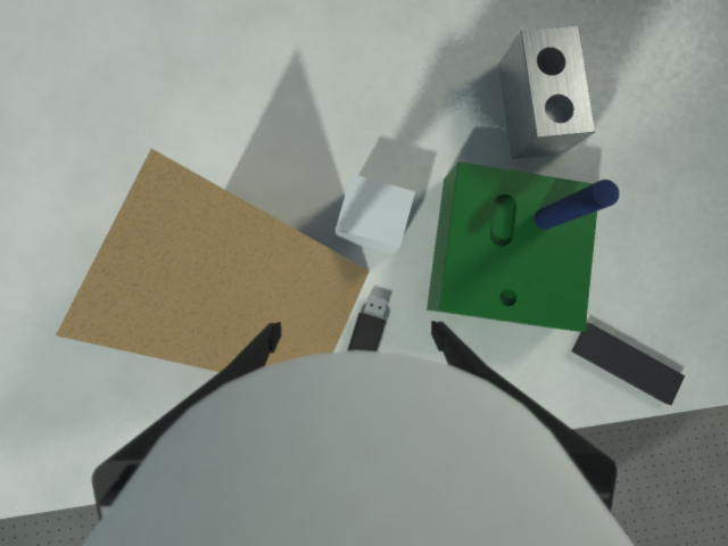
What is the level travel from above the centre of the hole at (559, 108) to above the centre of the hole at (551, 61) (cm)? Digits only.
2.9
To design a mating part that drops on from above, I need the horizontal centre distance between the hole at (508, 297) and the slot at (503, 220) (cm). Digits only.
4.4
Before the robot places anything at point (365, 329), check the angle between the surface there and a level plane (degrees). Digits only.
1
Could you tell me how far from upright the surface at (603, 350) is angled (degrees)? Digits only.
90
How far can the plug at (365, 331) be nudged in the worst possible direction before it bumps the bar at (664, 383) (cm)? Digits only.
12.1
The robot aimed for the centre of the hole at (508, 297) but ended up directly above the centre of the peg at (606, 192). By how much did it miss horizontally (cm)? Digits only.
5.0
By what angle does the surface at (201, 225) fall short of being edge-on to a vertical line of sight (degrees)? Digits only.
48
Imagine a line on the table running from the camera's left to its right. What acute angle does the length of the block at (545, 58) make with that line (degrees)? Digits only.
83
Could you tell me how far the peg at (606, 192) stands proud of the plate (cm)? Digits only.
5.6
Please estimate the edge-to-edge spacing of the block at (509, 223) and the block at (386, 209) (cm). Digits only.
2.2
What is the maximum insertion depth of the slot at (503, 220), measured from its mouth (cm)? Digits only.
0.5
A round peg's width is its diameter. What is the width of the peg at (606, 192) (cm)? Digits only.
1.2
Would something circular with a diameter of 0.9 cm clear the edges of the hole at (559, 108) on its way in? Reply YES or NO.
YES
